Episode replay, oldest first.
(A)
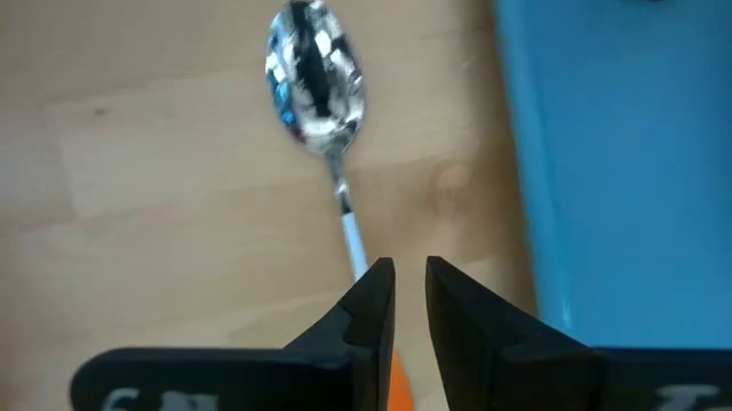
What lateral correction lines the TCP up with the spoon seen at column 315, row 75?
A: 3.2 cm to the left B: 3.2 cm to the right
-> A
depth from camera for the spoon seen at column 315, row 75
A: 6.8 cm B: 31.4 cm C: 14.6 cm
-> C
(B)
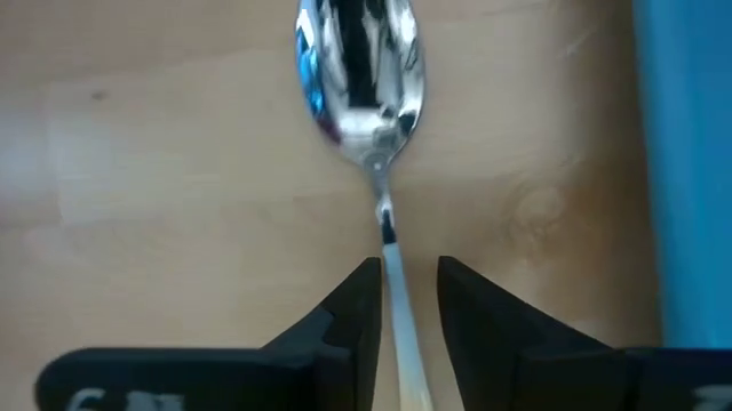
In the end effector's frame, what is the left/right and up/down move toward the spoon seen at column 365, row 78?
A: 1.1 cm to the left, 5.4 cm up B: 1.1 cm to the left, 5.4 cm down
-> A
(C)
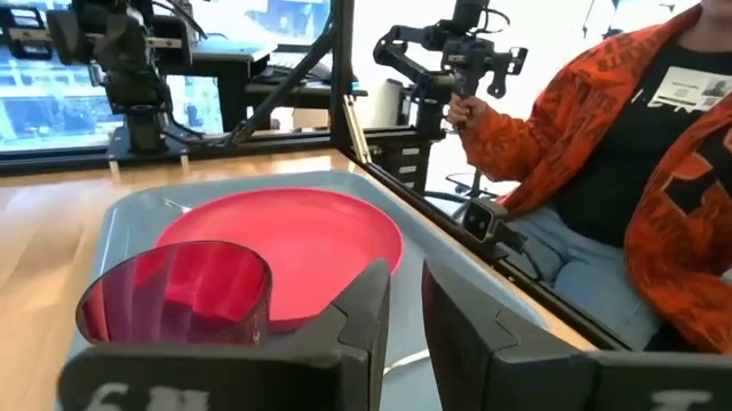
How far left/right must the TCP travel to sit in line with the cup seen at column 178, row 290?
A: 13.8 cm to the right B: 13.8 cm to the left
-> B
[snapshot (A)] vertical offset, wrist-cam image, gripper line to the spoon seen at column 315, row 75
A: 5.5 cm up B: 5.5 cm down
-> A
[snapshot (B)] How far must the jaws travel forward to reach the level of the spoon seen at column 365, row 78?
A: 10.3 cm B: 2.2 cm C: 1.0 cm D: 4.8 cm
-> B
